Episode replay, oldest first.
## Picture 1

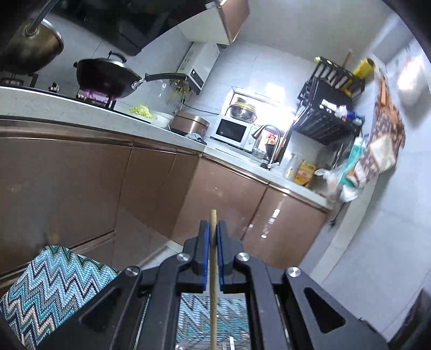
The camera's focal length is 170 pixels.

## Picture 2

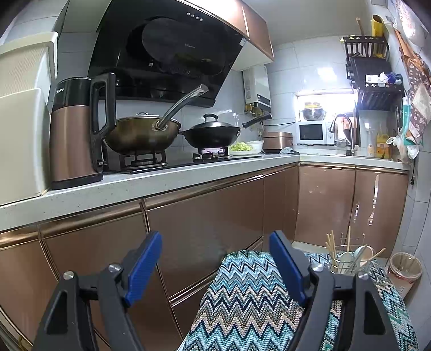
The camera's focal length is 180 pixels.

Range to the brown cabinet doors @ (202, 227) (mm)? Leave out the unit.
519
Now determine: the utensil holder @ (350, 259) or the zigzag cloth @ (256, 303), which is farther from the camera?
zigzag cloth
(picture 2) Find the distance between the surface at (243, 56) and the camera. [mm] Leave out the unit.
1206
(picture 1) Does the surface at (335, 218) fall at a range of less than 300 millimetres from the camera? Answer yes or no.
No
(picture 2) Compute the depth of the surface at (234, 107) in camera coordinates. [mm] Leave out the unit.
1535
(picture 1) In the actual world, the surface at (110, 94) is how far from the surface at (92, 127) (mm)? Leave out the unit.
333
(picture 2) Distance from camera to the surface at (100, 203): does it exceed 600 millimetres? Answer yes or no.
No
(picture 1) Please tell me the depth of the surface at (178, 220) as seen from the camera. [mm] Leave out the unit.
1116
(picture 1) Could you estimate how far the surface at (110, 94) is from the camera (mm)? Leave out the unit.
492
